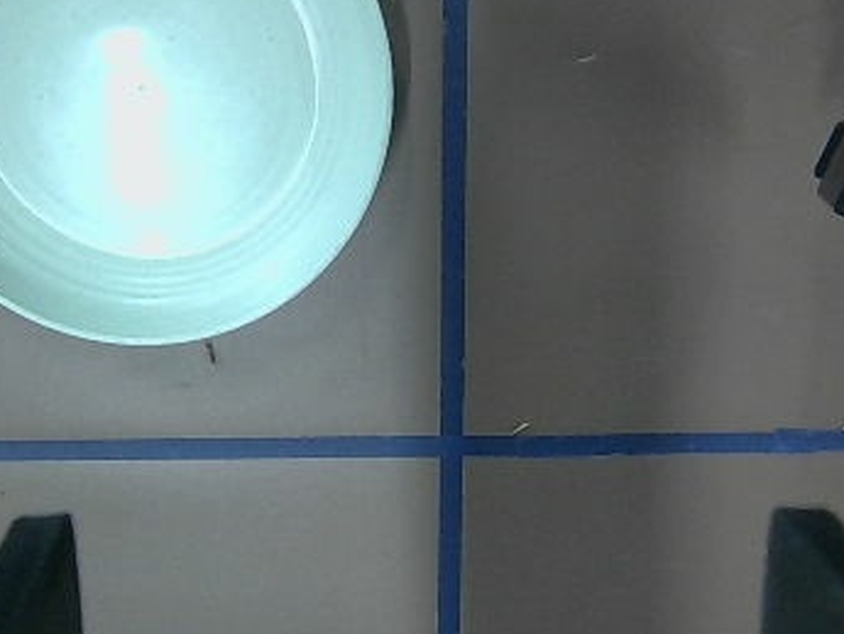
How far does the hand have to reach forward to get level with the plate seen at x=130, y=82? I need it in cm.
29.9 centimeters
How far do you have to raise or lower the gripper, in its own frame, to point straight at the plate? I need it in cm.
Up 4.6 centimeters
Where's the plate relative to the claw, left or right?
Left
